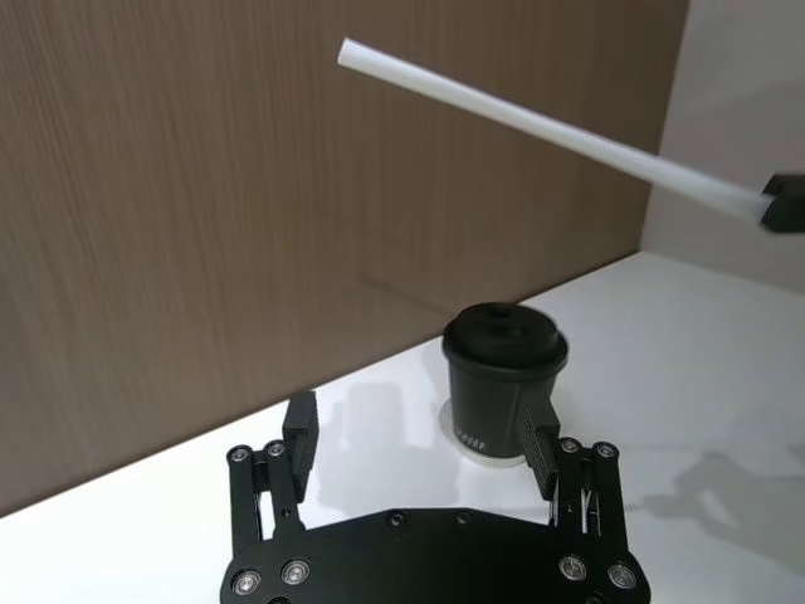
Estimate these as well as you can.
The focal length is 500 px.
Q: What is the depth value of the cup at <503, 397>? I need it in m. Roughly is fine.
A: 0.32 meters
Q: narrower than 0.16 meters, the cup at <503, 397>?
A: Yes
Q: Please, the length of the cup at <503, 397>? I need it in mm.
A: 109 millimeters
